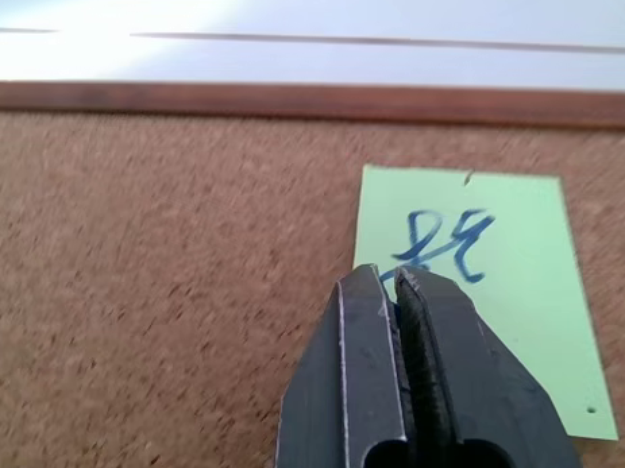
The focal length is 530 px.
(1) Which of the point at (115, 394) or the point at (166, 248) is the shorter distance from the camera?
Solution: point at (115, 394)
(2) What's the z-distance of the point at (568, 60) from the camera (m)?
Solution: 0.20
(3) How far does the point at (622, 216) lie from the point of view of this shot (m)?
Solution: 0.13
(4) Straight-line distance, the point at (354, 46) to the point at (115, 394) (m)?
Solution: 0.17
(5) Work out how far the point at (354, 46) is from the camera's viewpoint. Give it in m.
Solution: 0.22
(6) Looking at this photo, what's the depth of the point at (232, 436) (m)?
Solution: 0.10
